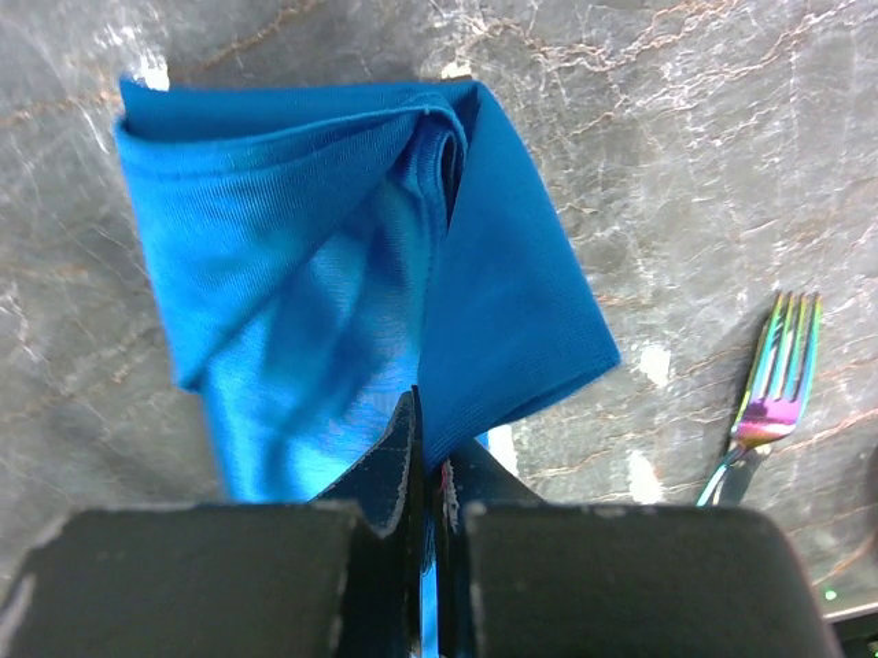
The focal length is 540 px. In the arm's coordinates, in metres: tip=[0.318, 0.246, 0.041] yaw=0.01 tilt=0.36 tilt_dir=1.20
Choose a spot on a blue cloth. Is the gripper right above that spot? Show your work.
Blue cloth: pixel (354, 246)
Spot straight below the gripper: (419, 361)
Error right in the image ~ -0.017 m
Error up in the image ~ 0.038 m
Image right, in the arm's axes = (cos(yaw), sin(yaw)) = (cos(0.01), sin(0.01)) = (1.000, 0.010)
Image up, in the arm's axes = (-sin(yaw), cos(yaw)) = (-0.010, 1.000)
Move = error right * image right + error up * image up = -0.017 * (1.000, 0.010) + 0.038 * (-0.010, 1.000) = (-0.017, 0.038) m
New position = tip + move = (0.318, 0.246) + (-0.017, 0.038) = (0.301, 0.284) m
Distance to move = sqrt((-0.017)**2 + 0.038**2) = 0.042 m
Lined up (within 0.02 m)? 0.042 >= 0.02, so no
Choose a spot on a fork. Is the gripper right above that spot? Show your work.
Fork: pixel (782, 373)
Spot straight below the gripper: (419, 361)
Error right in the image ~ 0.133 m
Error up in the image ~ -0.017 m
Image right, in the arm's axes = (cos(yaw), sin(yaw)) = (cos(0.01), sin(0.01)) = (1.000, 0.010)
Image up, in the arm's axes = (-sin(yaw), cos(yaw)) = (-0.010, 1.000)
Move = error right * image right + error up * image up = 0.133 * (1.000, 0.010) + (-0.017) * (-0.010, 1.000) = (0.133, -0.016) m
New position = tip + move = (0.318, 0.246) + (0.133, -0.016) = (0.451, 0.230) m
Distance to move = sqrt(0.133**2 + (-0.016)**2) = 0.134 m
Lined up (within 0.02 m)? 0.134 >= 0.02, so no
